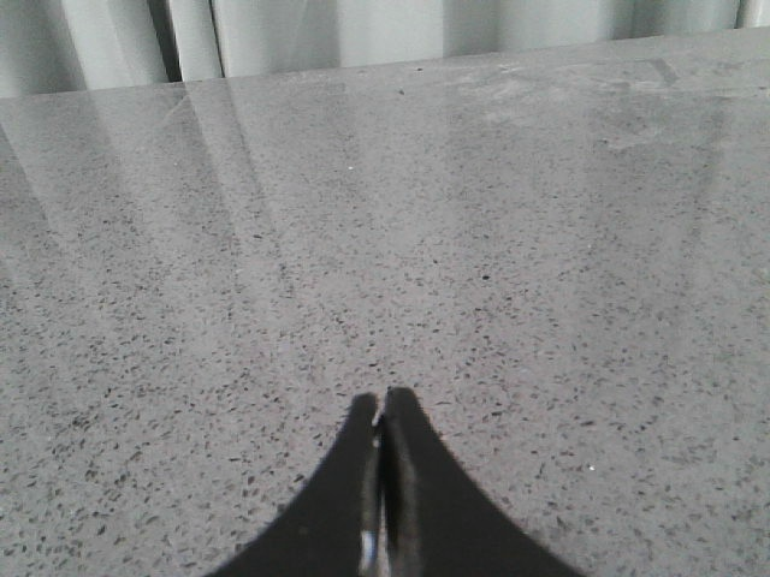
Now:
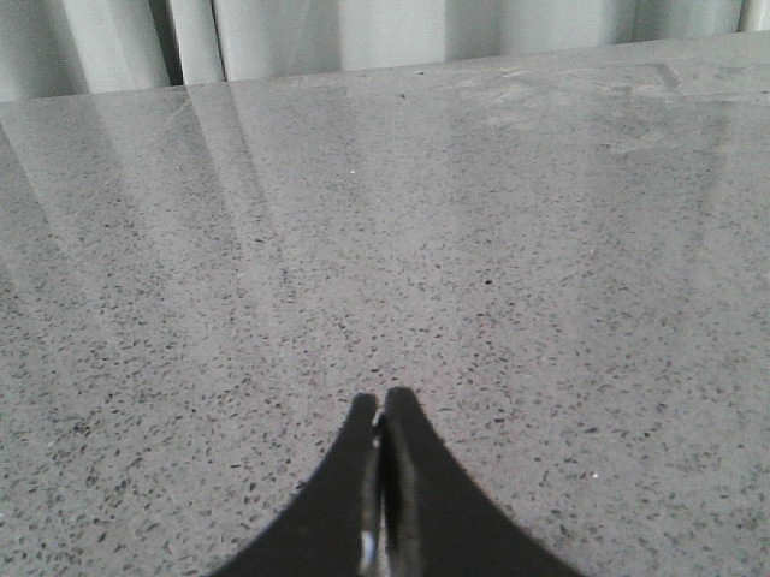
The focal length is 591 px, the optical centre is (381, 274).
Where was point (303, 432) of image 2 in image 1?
[302, 425]
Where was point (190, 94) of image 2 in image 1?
[188, 90]
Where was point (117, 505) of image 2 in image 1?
[116, 498]
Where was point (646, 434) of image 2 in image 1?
[642, 427]
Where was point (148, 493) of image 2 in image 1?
[147, 486]
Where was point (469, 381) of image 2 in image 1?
[466, 375]
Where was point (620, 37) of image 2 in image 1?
[618, 33]
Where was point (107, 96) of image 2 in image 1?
[105, 93]
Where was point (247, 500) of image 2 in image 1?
[245, 493]
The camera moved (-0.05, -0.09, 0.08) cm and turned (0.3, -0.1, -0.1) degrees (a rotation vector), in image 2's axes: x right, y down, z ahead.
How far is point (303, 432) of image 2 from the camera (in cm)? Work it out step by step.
Match in image 1: (302, 425)
Lens distortion: small
Without the rotation = (302, 425) rotated by (-0.3, 0.1, 0.1) degrees = (303, 428)
Parallax in y = 428 − 432 = -4 px, too small to triangulate
Estimated depth ≈ 19.8 cm
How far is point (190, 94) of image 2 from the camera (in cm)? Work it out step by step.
Match in image 1: (188, 90)
Lens distortion: small
Without the rotation = (188, 90) rotated by (-0.3, 0.1, 0.1) degrees = (190, 93)
Parallax in y = 93 − 94 = -1 px, too small to triangulate
Estimated depth ≈ 58.3 cm
